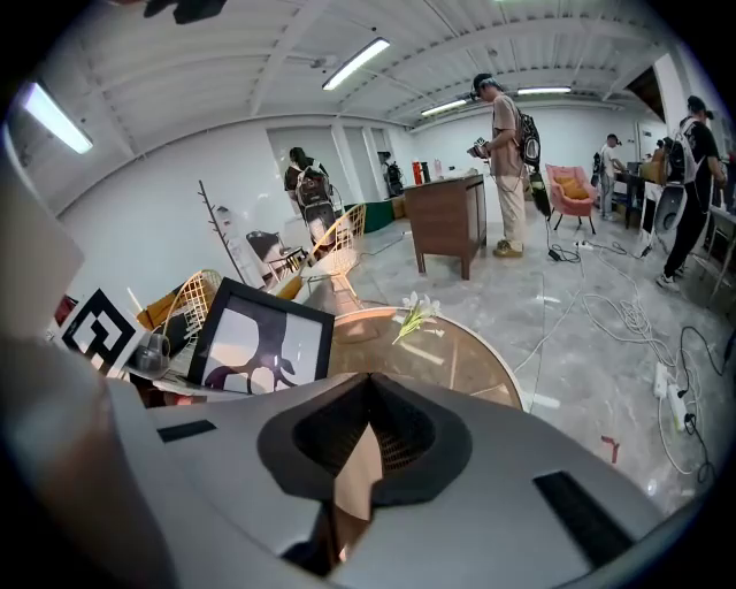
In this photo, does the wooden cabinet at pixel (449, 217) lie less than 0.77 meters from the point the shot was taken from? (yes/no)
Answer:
no
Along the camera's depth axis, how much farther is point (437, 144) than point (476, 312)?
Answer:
2.90 meters
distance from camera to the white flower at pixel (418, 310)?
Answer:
0.41 meters
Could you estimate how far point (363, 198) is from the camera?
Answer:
3.93 meters
